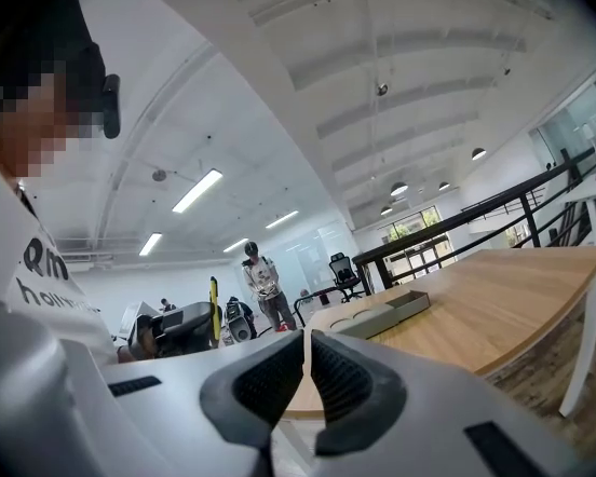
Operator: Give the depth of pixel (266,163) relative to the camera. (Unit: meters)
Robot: That's 3.751 m.
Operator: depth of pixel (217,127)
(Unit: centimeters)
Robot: It's about 236.0 cm away.
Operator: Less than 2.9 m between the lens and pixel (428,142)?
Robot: No
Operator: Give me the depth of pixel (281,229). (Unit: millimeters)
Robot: Depth: 6536 mm.
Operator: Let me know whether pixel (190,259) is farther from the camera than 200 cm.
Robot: Yes
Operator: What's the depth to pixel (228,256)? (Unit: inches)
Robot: Roughly 256.6 in from the viewpoint.
